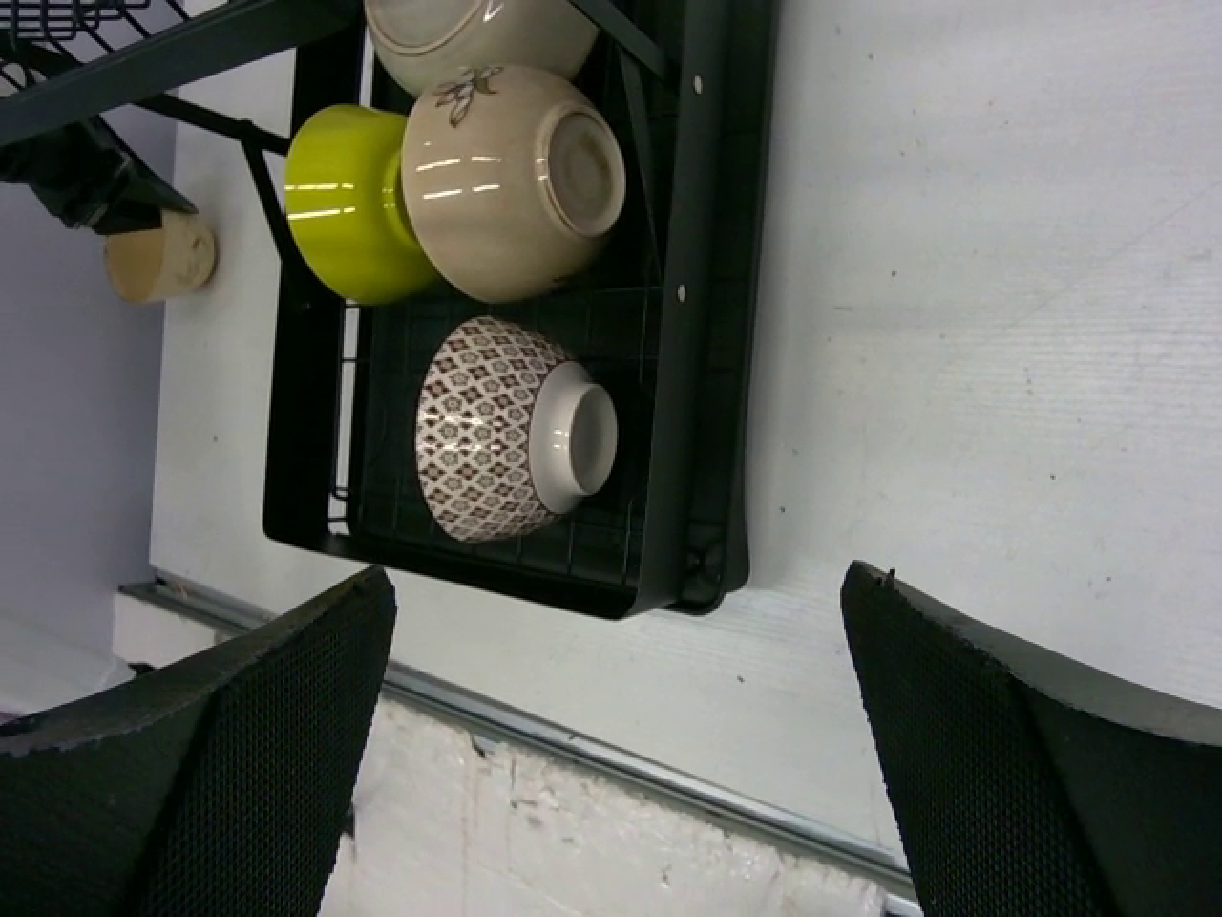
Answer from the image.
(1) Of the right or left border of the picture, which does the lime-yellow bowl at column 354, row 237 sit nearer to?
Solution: left
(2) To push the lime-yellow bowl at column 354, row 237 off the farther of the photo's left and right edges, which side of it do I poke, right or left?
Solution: left
